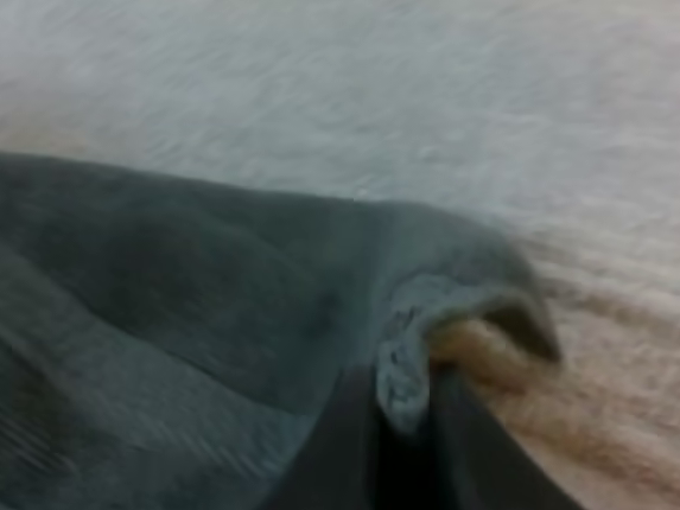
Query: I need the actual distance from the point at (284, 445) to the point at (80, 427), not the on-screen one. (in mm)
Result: Approximately 116 millimeters.
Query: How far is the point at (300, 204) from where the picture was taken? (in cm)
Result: Somewhere near 42.6 centimeters.
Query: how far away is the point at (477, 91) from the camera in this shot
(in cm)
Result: 40.6 centimeters, roughly.
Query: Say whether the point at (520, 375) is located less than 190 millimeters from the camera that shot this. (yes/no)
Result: No
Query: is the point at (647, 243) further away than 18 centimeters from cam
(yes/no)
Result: Yes
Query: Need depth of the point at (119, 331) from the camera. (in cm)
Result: About 42.4 centimeters.
